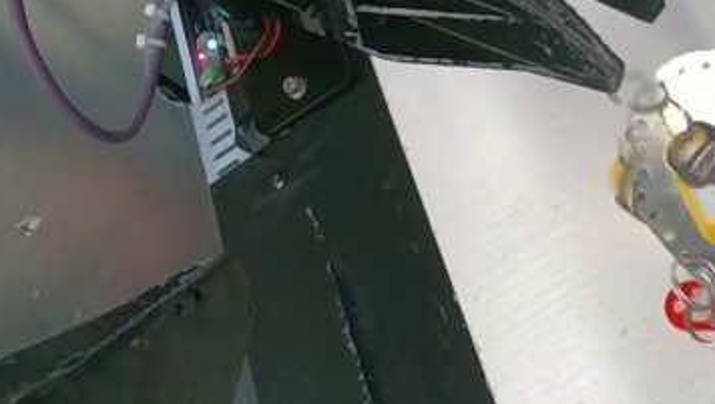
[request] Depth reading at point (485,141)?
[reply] ~43.8 centimeters
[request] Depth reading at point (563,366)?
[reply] ~38.5 centimeters
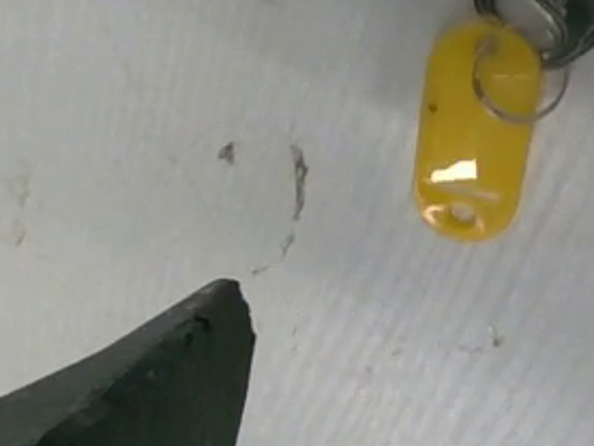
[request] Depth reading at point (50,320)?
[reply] ~24.4 centimeters
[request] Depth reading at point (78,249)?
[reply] ~23.0 centimeters
